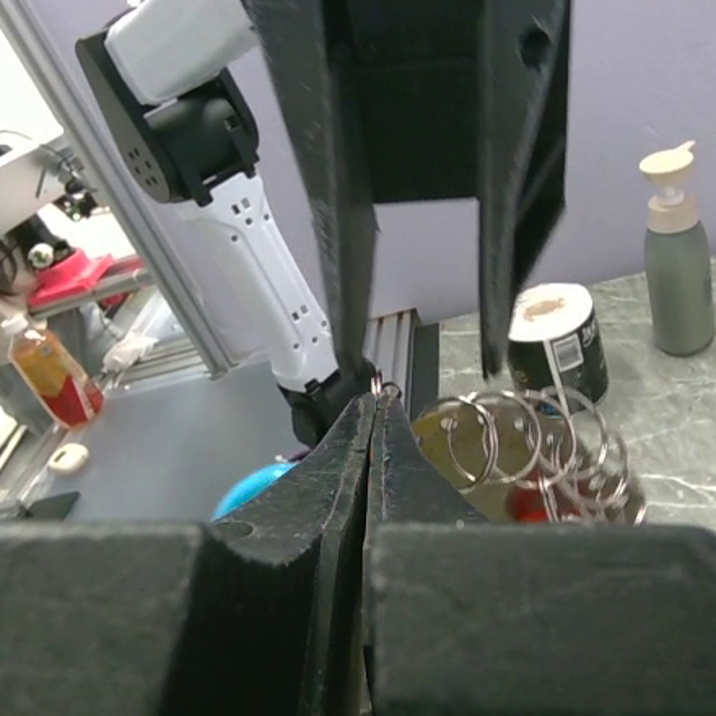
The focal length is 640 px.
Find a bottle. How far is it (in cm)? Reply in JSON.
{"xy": [676, 240], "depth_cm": 61.7}
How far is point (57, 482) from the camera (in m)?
0.86
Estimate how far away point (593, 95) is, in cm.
74.4
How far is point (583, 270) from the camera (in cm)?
86.9
